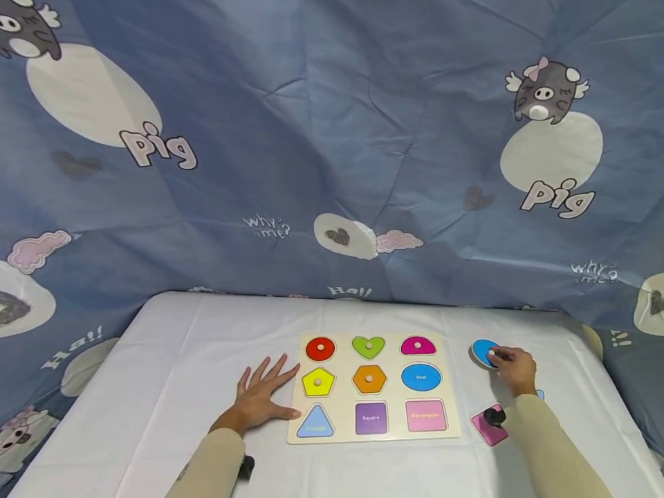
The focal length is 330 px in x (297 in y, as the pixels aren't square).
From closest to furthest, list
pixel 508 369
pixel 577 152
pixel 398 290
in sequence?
pixel 577 152
pixel 508 369
pixel 398 290

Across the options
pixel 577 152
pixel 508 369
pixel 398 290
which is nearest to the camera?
pixel 577 152

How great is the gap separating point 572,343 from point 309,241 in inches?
24.80

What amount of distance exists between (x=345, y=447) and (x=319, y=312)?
29.9 cm

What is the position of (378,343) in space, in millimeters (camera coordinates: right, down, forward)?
(96, 218, 681)

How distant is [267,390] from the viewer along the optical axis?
0.58 metres

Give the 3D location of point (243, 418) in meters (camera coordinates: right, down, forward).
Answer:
(-0.132, 0.285, 0.528)

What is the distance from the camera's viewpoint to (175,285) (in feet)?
2.57

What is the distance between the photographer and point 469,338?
0.69m

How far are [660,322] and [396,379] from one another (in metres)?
0.47

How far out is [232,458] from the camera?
456mm

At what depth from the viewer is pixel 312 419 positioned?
580 mm

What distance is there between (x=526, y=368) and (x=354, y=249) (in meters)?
0.39

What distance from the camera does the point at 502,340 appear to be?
68.4 cm

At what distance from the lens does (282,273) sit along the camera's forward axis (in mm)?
731

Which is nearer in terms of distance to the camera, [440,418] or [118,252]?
[440,418]

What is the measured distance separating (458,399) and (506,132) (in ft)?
1.70

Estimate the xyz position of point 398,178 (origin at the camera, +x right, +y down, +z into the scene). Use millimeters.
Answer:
(100, -119, 491)

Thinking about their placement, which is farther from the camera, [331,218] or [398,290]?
[398,290]

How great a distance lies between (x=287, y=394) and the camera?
0.61 metres

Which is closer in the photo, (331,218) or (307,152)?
(307,152)

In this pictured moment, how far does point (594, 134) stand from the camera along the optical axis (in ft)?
1.28

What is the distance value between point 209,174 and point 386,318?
18.66 inches
